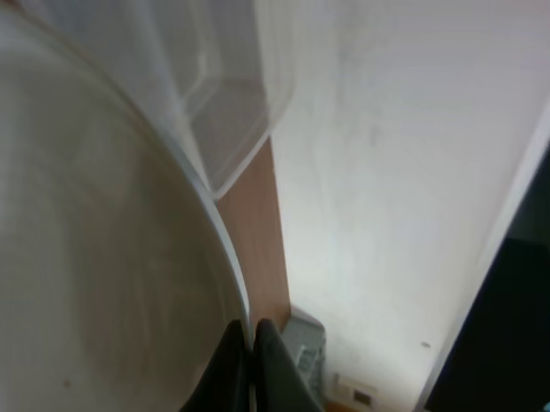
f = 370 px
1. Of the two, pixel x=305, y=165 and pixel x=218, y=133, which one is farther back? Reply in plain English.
Of the two, pixel x=305, y=165 and pixel x=218, y=133, the farther is pixel x=305, y=165.
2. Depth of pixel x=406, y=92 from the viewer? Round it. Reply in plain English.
Along the camera's viewing axis, pixel x=406, y=92 is 0.49m out.
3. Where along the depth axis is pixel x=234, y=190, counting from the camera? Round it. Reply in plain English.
Along the camera's viewing axis, pixel x=234, y=190 is 0.54m out.
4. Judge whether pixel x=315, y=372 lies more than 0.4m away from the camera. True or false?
True
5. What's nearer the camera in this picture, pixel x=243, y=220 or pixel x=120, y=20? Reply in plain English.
Of pixel x=243, y=220 and pixel x=120, y=20, the shallower in depth is pixel x=120, y=20.
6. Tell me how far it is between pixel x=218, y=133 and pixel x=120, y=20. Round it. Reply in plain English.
The distance of pixel x=218, y=133 from pixel x=120, y=20 is about 0.14m.
